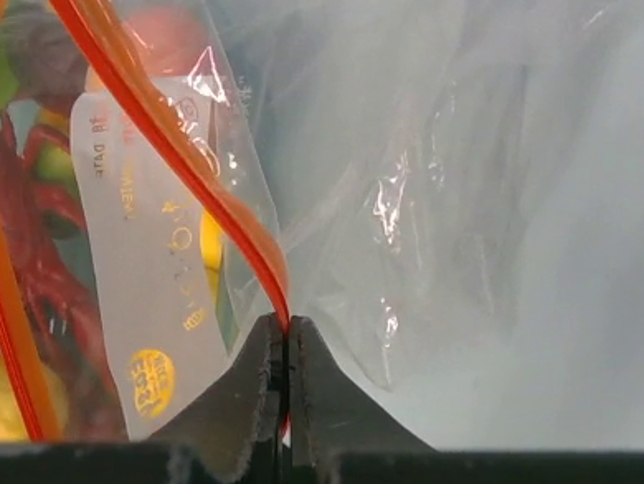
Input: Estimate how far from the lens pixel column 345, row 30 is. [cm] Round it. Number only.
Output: 37
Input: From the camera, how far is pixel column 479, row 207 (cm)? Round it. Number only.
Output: 34
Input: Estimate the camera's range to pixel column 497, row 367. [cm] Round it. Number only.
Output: 33
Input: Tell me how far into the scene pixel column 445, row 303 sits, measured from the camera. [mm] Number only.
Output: 345
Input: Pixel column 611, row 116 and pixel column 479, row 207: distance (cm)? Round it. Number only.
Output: 7
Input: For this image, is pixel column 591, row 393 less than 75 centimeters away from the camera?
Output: yep
